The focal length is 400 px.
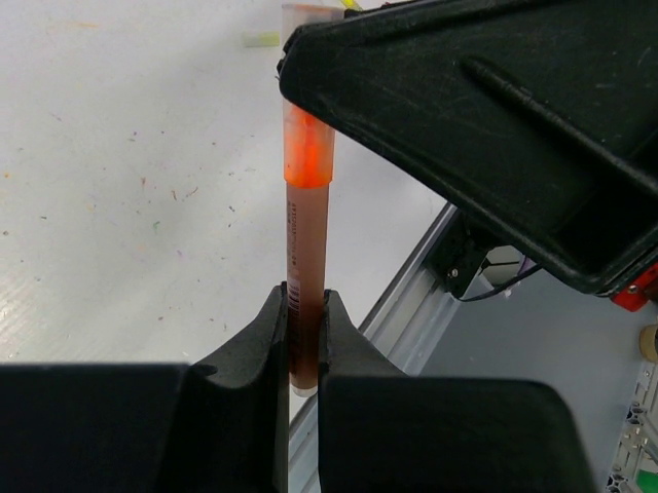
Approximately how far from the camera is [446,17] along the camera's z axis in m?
0.073

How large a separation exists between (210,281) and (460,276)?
0.302 metres

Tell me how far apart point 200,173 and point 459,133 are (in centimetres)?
32.1

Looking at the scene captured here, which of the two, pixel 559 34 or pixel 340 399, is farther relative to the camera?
pixel 559 34

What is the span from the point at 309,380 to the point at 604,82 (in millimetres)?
106

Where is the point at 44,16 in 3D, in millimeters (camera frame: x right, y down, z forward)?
(-226, -186, 318)

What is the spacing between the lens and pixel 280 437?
10.3 cm

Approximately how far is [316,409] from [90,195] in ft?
0.917

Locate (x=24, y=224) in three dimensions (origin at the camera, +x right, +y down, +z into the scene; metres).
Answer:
(-0.227, -0.019, 0.297)

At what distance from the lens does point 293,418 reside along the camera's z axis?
38.6cm

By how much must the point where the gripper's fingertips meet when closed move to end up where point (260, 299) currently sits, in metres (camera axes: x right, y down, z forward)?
(-0.057, 0.030, 0.233)

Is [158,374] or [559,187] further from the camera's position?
[559,187]

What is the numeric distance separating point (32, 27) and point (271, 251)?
0.863 ft

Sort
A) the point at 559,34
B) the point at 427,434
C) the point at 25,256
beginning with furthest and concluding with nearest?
the point at 25,256 > the point at 559,34 > the point at 427,434

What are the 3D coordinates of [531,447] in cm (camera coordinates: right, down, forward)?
(1.6, 1.6, 3.1)

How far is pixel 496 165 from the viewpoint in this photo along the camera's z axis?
0.278ft

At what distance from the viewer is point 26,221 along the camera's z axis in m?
0.298

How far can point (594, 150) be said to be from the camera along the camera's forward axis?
78 mm

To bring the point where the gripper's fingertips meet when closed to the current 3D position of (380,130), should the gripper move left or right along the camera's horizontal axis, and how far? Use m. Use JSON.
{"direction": "right", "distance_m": 0.017}

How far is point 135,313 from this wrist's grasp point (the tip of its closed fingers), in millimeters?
236

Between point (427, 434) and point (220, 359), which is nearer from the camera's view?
point (427, 434)

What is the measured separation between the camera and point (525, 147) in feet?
0.271

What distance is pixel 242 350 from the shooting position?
0.090m

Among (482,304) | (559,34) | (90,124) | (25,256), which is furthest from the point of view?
(482,304)

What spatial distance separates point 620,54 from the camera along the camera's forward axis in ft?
0.243

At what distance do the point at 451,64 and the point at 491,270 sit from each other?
510 millimetres

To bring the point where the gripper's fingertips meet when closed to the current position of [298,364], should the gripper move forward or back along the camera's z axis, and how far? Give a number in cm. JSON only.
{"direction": "back", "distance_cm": 2.6}
